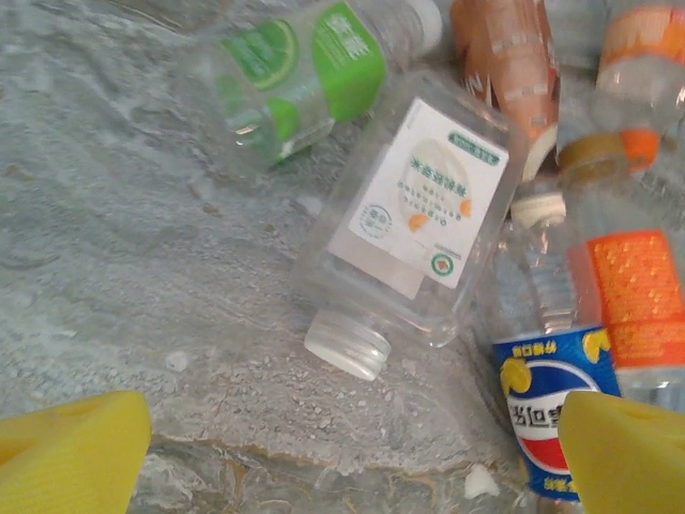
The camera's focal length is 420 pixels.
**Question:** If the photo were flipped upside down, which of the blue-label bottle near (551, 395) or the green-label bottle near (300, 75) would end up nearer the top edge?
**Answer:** the blue-label bottle

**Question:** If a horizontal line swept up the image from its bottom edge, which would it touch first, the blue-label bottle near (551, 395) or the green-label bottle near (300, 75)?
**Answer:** the blue-label bottle

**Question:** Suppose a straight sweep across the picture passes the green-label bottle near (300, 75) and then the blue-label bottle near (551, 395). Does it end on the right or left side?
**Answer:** right

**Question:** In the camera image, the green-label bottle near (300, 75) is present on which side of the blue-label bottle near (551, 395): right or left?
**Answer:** left

